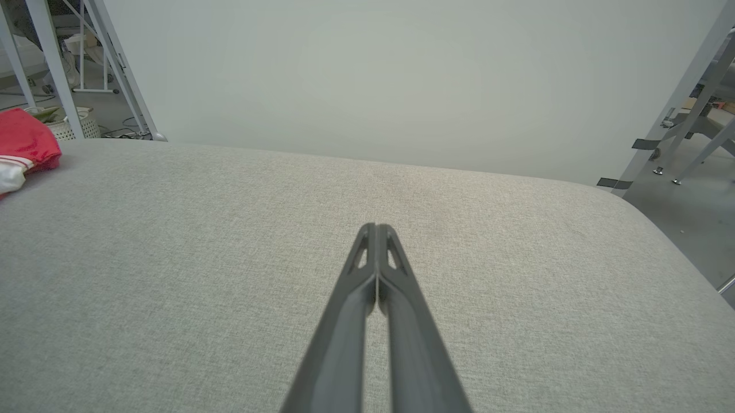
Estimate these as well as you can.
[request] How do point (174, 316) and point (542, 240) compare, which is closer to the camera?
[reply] point (174, 316)
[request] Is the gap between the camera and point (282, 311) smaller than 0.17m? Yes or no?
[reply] no
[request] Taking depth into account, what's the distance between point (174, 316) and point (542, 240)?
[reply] 0.375m
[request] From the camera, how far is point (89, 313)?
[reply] 0.225m
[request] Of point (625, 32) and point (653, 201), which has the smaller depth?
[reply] point (625, 32)
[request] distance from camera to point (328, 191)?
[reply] 0.375m
